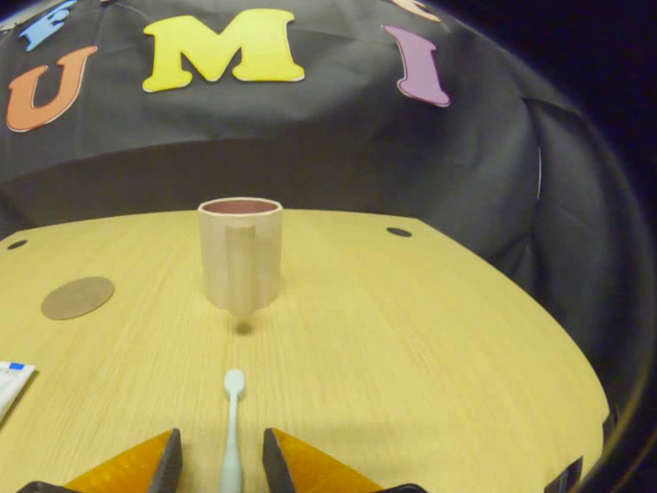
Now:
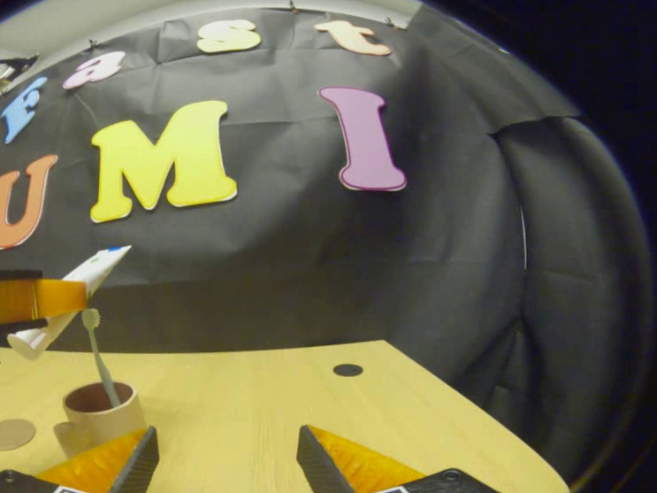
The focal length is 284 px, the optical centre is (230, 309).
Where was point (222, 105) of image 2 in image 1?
[288, 14]
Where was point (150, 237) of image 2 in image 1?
[213, 103]
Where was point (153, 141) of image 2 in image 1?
[216, 31]
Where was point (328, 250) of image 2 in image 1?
[382, 136]
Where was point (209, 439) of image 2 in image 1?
[320, 268]
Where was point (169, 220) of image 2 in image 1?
[233, 91]
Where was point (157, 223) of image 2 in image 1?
[220, 92]
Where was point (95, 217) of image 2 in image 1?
[148, 87]
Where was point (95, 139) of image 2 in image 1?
[147, 29]
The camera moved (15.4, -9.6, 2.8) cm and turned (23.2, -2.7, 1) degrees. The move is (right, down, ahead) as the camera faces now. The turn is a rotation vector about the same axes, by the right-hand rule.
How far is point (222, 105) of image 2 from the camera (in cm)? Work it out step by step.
Match in image 1: (288, 14)
Lens distortion: too large to triangulate
Depth by eye: about 49.4 cm
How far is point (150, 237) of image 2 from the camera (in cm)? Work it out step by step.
Match in image 1: (213, 103)
Lens distortion: too large to triangulate
Depth by eye: about 57.1 cm
